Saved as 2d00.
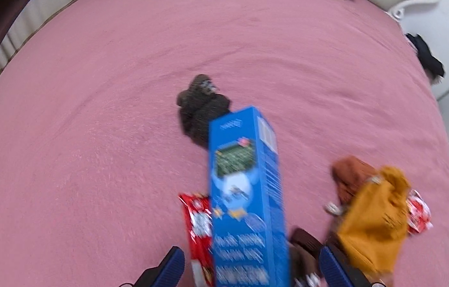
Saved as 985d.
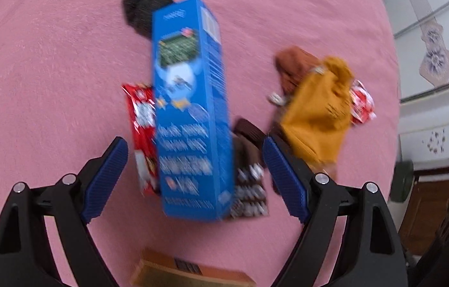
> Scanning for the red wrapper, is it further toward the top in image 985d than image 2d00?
yes
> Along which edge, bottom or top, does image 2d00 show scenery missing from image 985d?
top
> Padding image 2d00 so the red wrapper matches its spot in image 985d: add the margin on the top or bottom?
bottom
